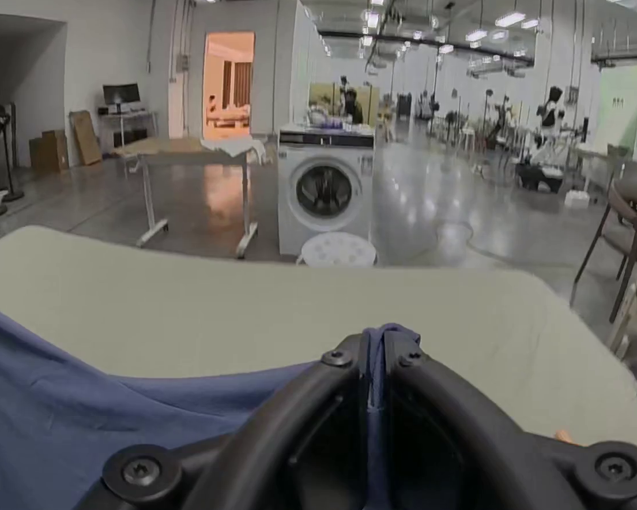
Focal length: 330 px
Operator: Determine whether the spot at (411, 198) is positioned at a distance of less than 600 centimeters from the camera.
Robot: yes
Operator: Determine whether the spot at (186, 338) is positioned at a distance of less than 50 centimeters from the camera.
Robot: no
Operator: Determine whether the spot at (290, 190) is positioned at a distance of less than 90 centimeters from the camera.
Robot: no
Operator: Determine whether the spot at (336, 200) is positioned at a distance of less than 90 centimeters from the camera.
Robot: no
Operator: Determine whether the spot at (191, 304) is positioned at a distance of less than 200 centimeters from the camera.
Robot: yes
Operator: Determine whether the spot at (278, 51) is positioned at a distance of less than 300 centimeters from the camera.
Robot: no
